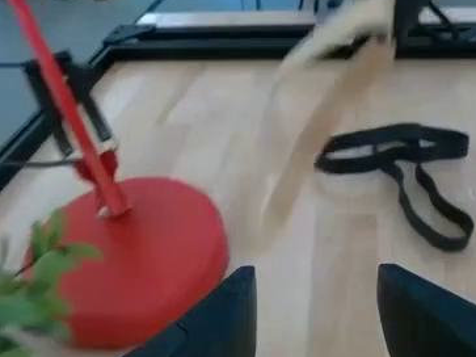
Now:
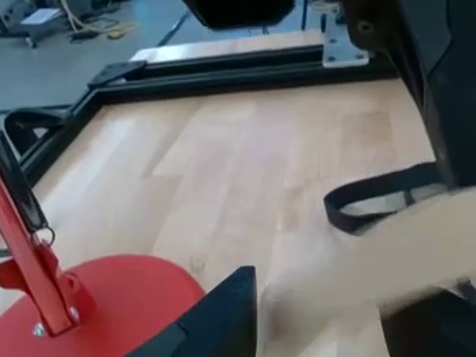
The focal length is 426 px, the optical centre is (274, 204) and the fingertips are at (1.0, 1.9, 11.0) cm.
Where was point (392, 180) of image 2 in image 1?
[365, 136]
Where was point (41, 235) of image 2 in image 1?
[107, 144]
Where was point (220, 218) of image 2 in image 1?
[225, 158]
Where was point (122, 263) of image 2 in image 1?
[152, 182]
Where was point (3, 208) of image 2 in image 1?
[76, 122]
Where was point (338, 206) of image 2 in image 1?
[321, 153]
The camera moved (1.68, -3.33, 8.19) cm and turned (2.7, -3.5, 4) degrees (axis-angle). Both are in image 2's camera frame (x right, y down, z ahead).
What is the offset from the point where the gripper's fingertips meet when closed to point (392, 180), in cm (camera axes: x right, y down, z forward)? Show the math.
Match in image 1: (365, 136)
Lens distortion: small
Corrected for the turn = (365, 136) rotated by (-2.7, 3.5, -4) degrees = (388, 148)
Disparity in y = 148 - 180 = -32 px
Pixels from centre = 148 - 204 = -56 px
Depth = (focal length * move down - pixels from centre * move ahead) / disparity = (426 * (-3.33) - (-56) * 8.19) / (-32) = (-1418.58 - (-458.64)) / (-32) = -959.94 / (-32) = 30.0 cm
Right of the camera = (x - centre x) * depth / focal length = (392 - 274) * 30.0 / 426 = 8.3 cm
Down from the camera = (y - centre y) * depth / focal length = (180 - 204) * 30.0 / 426 = -1.7 cm
Offset = (right, down, depth) - fingertips = (8.3, -1.7, 30.0) - (1.0, 1.9, 11.0) = (7.3, -3.6, 19.0) cm
Is that point where the fingertips would close? no
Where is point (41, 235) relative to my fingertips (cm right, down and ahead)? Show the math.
Match in image 1: (107, 144)
Lens distortion: small
Corrected for the turn = (107, 144) rotated by (-2.7, 3.5, -4) degrees = (134, 176)
Disparity in x = 134 - 41 = 93 px
Pixels from centre = 134 - 274 = -140 px
Depth = (focal length * move right - pixels from centre * move ahead) / disparity = (426 * 1.68 - (-140) * 8.19) / 93 = (715.68 - (-1146.6)) / 93 = 1862.28 / 93 = 20.0 cm
Right of the camera = (x - centre x) * depth / focal length = (41 - 274) * 20.0 / 426 = -10.9 cm
Down from the camera = (y - centre y) * depth / focal length = (235 - 204) * 20.0 / 426 = 1.5 cm
Offset = (right, down, depth) - fingertips = (-10.9, 1.5, 20.0) - (1.0, 1.9, 11.0) = (-11.9, -0.4, 9.0) cm
Is that point where the fingertips would close? no
